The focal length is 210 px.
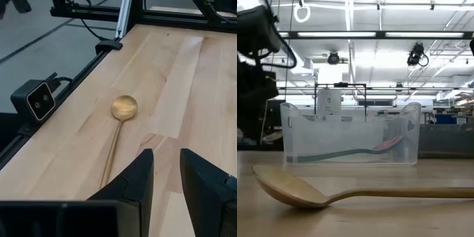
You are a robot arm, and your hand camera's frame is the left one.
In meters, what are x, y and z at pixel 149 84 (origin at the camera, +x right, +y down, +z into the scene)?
(0.055, -0.061, 0.381)

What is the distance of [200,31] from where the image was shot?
1.783 ft

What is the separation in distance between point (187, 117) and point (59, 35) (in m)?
2.369

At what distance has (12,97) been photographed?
0.304 meters

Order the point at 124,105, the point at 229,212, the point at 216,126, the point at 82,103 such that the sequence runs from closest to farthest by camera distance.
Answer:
the point at 229,212, the point at 216,126, the point at 124,105, the point at 82,103

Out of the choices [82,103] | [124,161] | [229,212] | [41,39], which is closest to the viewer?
[229,212]

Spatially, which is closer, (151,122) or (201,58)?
(151,122)

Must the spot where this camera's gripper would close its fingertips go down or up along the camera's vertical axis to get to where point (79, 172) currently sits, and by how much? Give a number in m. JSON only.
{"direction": "down", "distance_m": 0.044}

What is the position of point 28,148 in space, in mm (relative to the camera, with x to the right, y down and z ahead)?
(-115, 39, 296)

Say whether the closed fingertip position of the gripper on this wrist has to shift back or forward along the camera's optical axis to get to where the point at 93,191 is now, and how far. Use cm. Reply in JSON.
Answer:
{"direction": "forward", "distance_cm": 13.3}

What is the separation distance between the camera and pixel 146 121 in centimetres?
31.2

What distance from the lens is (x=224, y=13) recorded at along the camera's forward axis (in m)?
0.561

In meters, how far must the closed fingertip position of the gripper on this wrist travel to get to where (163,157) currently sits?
0.162

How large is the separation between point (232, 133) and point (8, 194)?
282mm

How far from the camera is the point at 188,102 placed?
335 mm

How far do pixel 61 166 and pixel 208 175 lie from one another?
0.223 m

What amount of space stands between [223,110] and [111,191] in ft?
0.986

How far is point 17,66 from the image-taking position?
192.5 centimetres

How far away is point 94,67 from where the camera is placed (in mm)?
441

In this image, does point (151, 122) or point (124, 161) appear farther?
point (151, 122)

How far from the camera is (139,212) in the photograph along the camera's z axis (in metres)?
0.063

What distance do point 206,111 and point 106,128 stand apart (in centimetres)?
15.4

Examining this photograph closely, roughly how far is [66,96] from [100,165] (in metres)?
0.158

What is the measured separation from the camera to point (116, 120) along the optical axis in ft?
1.048

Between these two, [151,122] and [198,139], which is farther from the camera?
[151,122]

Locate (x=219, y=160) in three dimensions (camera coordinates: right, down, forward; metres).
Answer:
(0.123, 0.052, 0.247)

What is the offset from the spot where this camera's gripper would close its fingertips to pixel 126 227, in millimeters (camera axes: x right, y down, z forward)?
(-25, 4, -61)
